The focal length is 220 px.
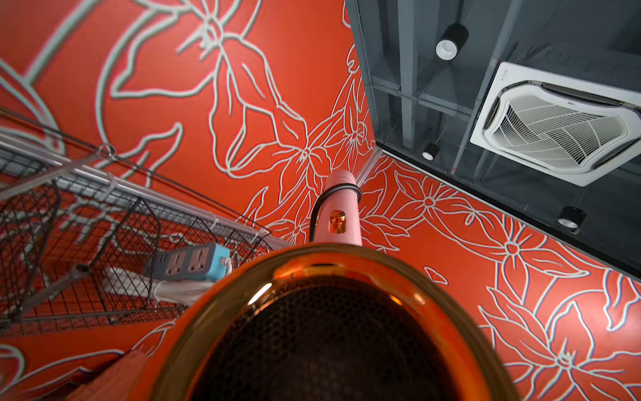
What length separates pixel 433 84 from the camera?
259.9 centimetres

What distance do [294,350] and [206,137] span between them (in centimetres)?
42.8

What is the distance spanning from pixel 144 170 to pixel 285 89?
30.2 centimetres

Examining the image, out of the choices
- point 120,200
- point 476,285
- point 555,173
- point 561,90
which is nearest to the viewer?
point 120,200

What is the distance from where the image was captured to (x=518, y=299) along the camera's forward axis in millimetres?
713

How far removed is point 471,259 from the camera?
790 mm

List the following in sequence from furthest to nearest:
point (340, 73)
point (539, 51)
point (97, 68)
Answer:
point (539, 51) → point (340, 73) → point (97, 68)

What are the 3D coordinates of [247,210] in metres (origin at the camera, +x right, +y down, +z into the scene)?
(-0.198, 0.040, 0.583)

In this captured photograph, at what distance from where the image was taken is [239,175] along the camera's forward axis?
1.673ft

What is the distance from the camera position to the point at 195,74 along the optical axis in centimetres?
35.0

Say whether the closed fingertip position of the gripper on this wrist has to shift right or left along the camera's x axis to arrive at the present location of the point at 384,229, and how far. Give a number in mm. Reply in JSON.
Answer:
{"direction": "right", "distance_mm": 246}

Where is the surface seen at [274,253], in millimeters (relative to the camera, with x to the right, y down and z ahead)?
(-18, 21, 83)

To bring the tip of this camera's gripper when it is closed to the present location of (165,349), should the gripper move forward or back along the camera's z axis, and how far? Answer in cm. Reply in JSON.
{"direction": "back", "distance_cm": 3.3}

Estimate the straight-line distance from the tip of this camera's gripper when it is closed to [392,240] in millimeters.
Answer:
859

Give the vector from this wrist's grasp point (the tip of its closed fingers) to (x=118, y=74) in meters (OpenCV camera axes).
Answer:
(-0.265, -0.194, 0.191)

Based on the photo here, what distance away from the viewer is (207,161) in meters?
0.436

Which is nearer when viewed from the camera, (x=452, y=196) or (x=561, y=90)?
(x=452, y=196)

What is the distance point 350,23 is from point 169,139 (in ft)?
1.567

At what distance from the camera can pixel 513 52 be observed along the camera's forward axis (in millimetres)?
1606

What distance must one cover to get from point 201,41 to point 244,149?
0.641 feet

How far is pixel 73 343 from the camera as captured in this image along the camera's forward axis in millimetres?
406

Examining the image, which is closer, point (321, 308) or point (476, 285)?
point (321, 308)

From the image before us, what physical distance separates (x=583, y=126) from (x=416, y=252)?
1.510 m

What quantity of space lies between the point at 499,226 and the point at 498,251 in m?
0.082

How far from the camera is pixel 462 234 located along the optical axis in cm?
82.4

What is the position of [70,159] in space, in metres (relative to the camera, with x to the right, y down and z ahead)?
(-0.322, -0.040, 0.284)

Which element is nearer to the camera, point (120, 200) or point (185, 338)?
point (185, 338)
